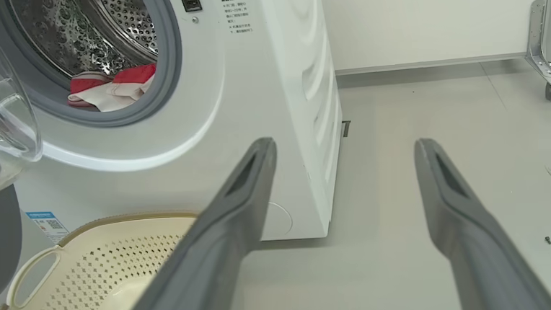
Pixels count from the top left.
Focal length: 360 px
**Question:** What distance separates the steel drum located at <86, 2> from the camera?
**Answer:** around 70 centimetres

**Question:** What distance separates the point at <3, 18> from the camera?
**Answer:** around 57 centimetres

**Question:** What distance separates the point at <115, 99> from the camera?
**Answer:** around 61 centimetres

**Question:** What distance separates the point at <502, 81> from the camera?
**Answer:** around 92 centimetres

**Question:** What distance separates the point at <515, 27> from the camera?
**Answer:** around 87 centimetres

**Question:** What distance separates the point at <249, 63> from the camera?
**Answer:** around 47 centimetres

